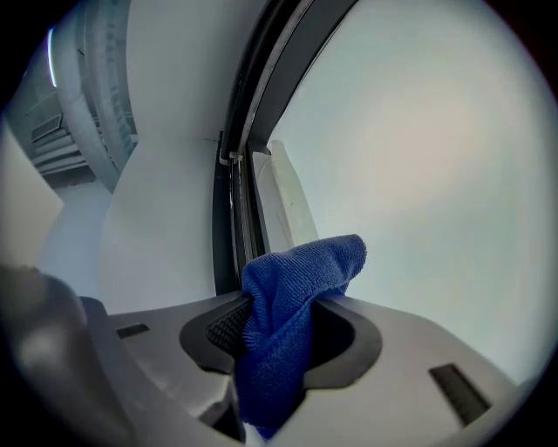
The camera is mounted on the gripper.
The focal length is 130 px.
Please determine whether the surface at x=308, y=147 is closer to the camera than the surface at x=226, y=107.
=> yes
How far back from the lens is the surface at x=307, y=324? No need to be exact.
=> The photo places the surface at x=307, y=324 at a depth of 76 millimetres.
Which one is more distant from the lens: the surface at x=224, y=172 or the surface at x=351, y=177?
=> Out of the surface at x=224, y=172 and the surface at x=351, y=177, the one further from the camera is the surface at x=224, y=172.
